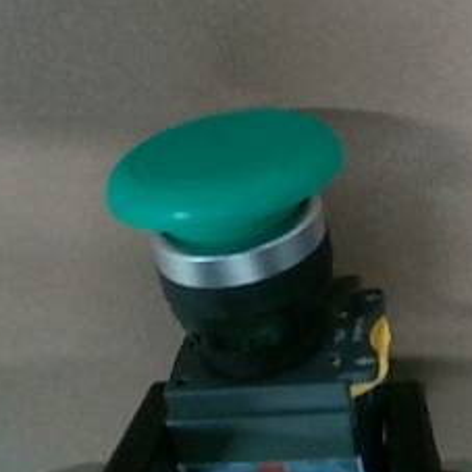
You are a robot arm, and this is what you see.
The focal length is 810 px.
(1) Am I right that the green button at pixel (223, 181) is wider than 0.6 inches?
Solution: yes
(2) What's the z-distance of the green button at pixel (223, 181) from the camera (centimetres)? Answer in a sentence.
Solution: The camera sees the green button at pixel (223, 181) at a depth of 11.7 centimetres.
